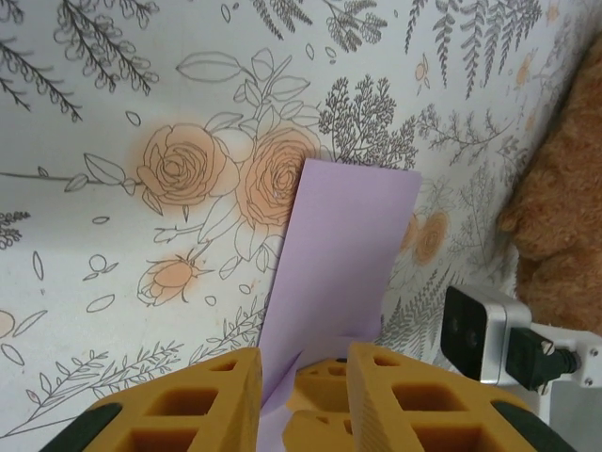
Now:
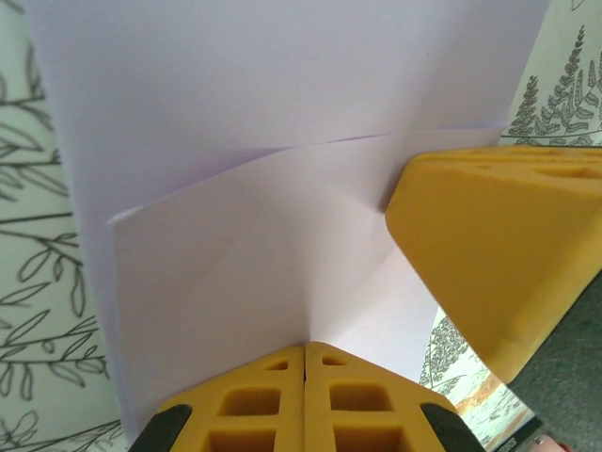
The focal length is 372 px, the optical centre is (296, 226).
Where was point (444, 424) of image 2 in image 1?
on the gripper
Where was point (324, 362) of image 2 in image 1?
on the gripper
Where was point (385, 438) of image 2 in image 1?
on the gripper
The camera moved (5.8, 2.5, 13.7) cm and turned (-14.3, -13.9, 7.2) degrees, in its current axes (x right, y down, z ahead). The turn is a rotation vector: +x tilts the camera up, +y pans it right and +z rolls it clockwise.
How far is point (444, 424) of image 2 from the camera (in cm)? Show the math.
Same point in image 1: it moves with the camera, so can't triangulate
Depth by eye ≈ 5.7 cm
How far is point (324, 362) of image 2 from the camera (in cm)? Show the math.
Same point in image 1: it moves with the camera, so can't triangulate
Depth by eye ≈ 8.2 cm
